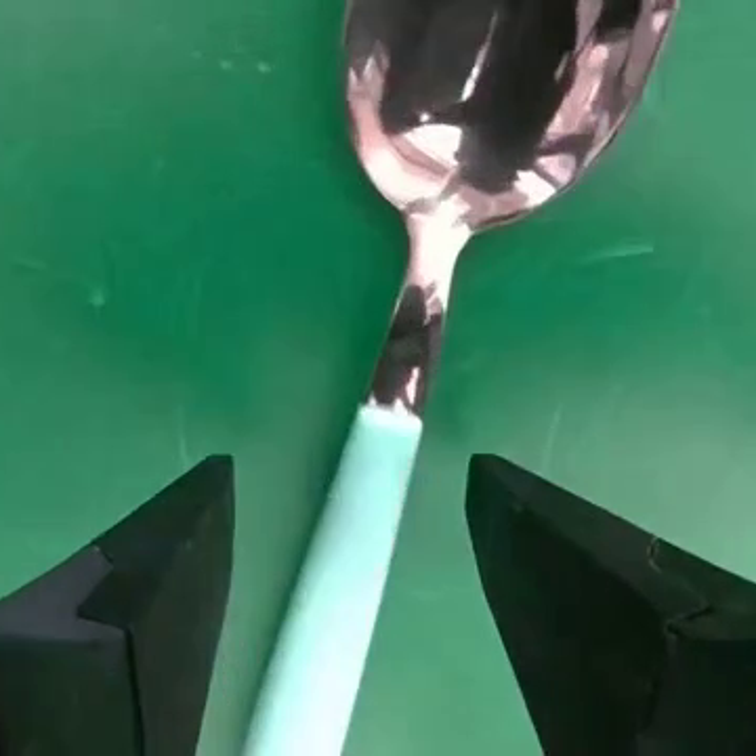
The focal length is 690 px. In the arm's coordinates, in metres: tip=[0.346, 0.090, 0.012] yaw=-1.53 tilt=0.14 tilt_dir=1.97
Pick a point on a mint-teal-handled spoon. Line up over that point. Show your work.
Mint-teal-handled spoon: pixel (423, 316)
Spot straight below the gripper: (370, 471)
Offset right in the picture ≈ 0.006 m
Offset up in the picture ≈ 0.026 m
Picture right, in the arm's axes = (cos(yaw), sin(yaw)) = (cos(-1.53), sin(-1.53)) = (0.041, -0.999)
Picture up, in the arm's axes = (-sin(yaw), cos(yaw)) = (0.999, 0.041)
Move = offset right × picture right + offset up × picture up = 0.006 × (0.041, -0.999) + 0.026 × (0.999, 0.041) = (0.026, -0.005) m
Goal = tip + move = (0.346, 0.090) + (0.026, -0.005) = (0.372, 0.085) m
Length of the move = √(0.026² + (-0.005)²) = 0.026 m
Lined up before the move (within 0.02 m)? 0.026 ≥ 0.02, so no
